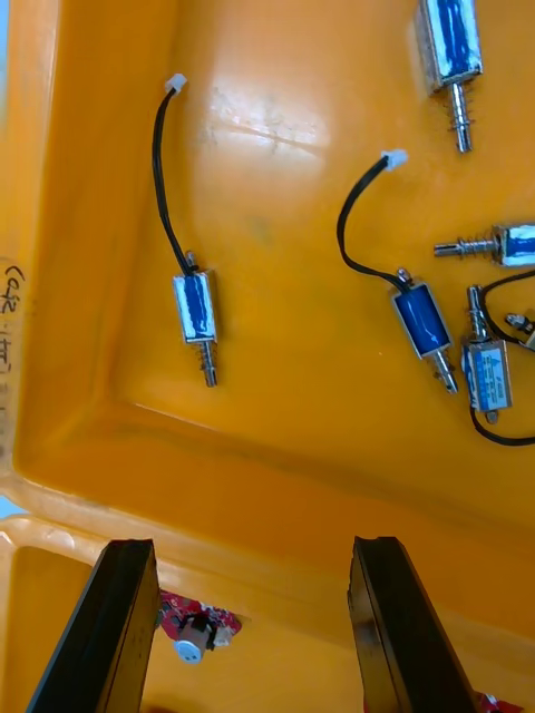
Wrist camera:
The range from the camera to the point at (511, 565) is 18 centimeters.
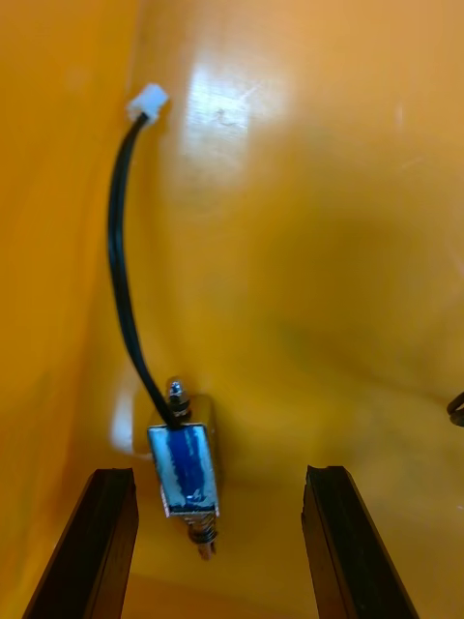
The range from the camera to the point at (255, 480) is 11 centimeters.
